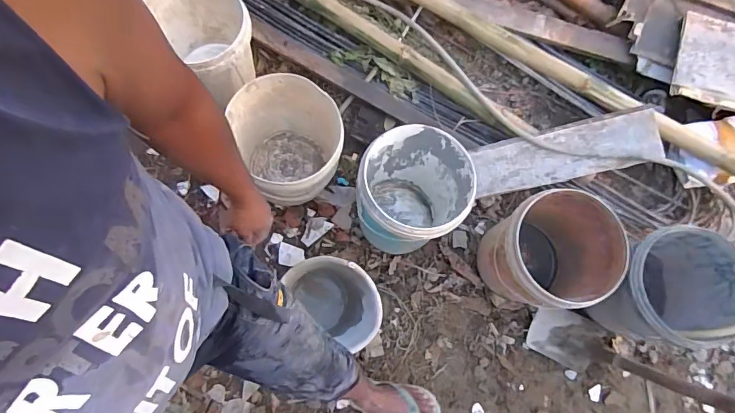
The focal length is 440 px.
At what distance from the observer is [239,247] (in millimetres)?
664

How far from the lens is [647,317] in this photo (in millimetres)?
1113

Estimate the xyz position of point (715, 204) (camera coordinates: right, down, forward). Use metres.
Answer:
(1.167, -0.007, 1.486)

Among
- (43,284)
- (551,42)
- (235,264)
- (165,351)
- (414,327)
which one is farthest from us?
(551,42)

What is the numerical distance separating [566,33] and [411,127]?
771mm

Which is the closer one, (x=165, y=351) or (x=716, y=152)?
(x=165, y=351)

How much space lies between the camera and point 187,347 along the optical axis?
457 millimetres

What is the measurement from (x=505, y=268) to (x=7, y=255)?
113.4cm

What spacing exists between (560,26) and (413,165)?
2.430ft

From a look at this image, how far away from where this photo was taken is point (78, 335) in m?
0.32

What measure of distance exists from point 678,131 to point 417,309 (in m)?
0.97

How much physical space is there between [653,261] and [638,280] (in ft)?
1.31

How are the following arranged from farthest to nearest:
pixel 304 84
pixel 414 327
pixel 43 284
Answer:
pixel 414 327 > pixel 304 84 > pixel 43 284

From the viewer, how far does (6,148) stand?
0.20 meters

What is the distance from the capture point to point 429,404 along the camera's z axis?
3.902ft

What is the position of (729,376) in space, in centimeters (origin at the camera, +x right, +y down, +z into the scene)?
(115.8, 54.4, 142.1)

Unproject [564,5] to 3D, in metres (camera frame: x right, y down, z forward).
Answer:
(0.710, -0.725, 1.602)

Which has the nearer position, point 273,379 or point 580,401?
point 273,379

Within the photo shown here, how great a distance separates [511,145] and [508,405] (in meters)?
0.81

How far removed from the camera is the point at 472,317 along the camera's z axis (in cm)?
142.8

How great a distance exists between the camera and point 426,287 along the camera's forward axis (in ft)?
4.71

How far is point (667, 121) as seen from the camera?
4.501 ft
